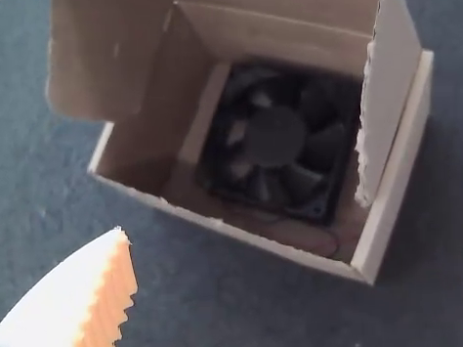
**Estimate the cooling fan's real width, not how big it looks in the image. Measure in centimeters. Roughly is fine. Leave out the unit.**
10

**In this picture, how far from the camera is the cardboard box in centimeters? Roughly is fine. Leave out the unit.**
33

**Can you tell how far the cooling fan is from the camera in centimeters? Roughly is fine. Leave out the unit.**
36

